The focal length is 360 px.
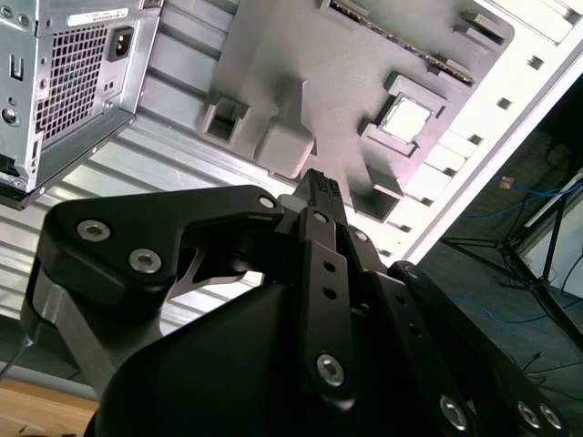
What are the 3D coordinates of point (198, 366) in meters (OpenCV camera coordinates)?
(-0.016, 0.026, 0.061)

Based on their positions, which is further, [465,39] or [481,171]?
[481,171]

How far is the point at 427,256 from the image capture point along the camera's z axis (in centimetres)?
149.3

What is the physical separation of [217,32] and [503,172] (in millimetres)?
1292

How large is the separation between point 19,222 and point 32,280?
0.43m

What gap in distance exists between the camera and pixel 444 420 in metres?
0.06

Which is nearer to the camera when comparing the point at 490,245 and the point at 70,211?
the point at 70,211

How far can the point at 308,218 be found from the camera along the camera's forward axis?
0.395 ft

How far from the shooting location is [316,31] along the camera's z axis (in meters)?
0.30

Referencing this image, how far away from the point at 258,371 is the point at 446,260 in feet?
5.19

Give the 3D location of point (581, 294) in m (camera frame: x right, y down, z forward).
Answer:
(1.151, 0.309, 1.410)

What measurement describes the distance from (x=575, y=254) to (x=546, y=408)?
1.57 m

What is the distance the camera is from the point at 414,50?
0.29 m

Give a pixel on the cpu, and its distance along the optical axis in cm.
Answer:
[404, 120], 32.8 cm

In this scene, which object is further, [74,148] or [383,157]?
[383,157]

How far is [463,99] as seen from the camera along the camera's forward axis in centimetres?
32.9

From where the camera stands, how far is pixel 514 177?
4.293ft

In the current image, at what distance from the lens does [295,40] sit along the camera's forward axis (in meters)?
0.31
